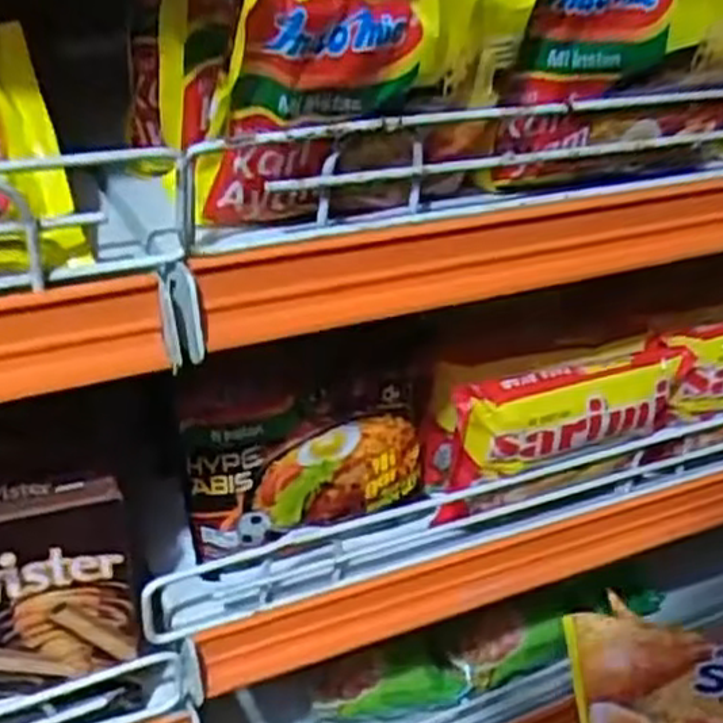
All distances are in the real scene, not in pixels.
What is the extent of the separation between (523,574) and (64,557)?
26.6 cm

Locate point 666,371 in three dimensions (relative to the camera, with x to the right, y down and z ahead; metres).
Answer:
(0.173, 0.006, 0.524)

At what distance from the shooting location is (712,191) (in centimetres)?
45.6

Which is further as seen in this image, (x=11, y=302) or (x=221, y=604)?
(x=221, y=604)

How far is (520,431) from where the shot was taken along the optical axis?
47.5 centimetres

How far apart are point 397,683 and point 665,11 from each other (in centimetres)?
44.0

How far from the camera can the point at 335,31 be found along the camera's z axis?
0.32m

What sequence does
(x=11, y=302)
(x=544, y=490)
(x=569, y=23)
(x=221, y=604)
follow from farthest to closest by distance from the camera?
(x=544, y=490)
(x=221, y=604)
(x=569, y=23)
(x=11, y=302)

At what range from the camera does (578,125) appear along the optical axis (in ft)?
1.32

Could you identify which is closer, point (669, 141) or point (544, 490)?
point (669, 141)

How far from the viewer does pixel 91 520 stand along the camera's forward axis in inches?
15.70

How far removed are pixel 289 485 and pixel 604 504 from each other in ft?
0.67

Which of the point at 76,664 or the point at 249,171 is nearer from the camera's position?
the point at 249,171

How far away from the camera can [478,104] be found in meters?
0.38

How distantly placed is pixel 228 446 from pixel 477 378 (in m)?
0.14

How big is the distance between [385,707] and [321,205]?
386 mm

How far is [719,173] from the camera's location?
1.570 ft

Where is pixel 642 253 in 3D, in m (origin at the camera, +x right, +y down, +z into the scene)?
(0.135, -0.051, 0.447)

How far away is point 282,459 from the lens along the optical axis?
460 millimetres

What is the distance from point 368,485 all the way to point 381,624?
7.8 cm

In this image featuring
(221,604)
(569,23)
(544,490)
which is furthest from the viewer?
(544,490)

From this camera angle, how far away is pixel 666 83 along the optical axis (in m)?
0.41

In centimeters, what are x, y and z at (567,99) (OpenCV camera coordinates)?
(8.5, -10.8, 38.7)
